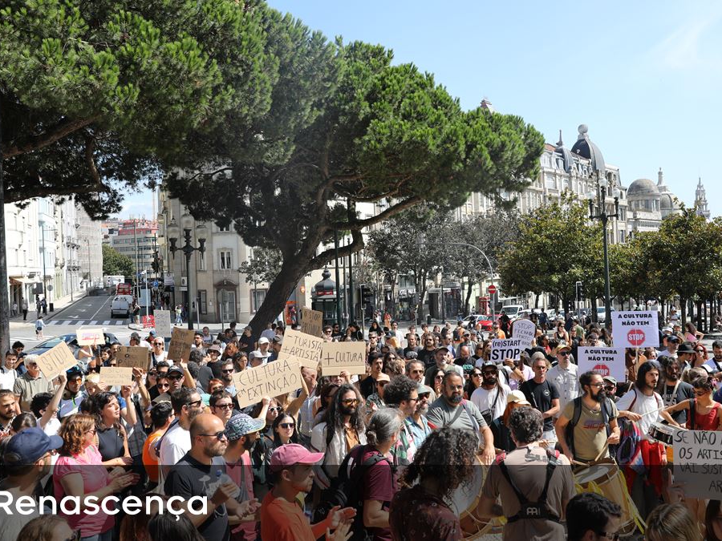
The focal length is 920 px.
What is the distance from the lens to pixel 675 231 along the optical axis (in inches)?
1647

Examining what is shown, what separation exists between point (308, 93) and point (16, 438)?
1771 cm

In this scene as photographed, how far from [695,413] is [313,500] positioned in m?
3.79

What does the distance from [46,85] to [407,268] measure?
158ft

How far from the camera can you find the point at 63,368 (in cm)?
1072

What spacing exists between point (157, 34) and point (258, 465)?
11.6 meters

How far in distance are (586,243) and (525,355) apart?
4259 cm

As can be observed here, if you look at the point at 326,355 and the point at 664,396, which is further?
the point at 326,355

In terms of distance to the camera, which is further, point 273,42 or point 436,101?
point 436,101

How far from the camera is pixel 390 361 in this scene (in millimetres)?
11244

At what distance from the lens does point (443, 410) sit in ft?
26.6

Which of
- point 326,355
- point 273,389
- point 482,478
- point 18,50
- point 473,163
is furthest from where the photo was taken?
point 473,163

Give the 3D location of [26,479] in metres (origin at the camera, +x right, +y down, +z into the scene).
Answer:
(-1.86, 1.17, 5.18)

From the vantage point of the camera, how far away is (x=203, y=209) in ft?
92.4

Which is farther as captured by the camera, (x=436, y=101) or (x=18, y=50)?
(x=436, y=101)

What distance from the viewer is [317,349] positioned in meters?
10.9

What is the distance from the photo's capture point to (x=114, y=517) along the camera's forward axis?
576 centimetres

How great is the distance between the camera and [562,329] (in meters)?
23.8

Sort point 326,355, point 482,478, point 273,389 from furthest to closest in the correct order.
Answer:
point 326,355 → point 273,389 → point 482,478

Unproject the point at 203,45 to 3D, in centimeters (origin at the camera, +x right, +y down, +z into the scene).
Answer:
(-322, -461, 1887)

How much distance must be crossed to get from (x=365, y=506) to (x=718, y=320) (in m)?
47.5

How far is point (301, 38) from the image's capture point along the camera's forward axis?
22.3 metres

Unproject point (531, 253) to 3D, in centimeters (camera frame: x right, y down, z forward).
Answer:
(1040, -103, 5558)
